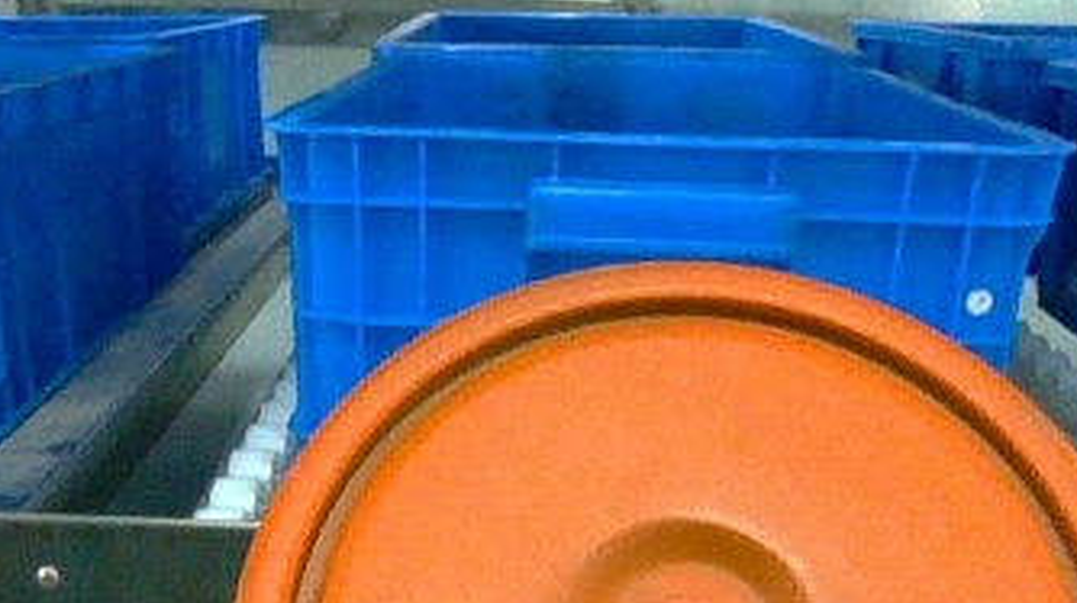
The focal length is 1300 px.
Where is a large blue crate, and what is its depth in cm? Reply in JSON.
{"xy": [449, 178], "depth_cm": 51.9}
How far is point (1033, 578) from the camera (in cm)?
6.8
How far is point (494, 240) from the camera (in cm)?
52.8
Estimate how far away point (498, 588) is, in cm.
6.8
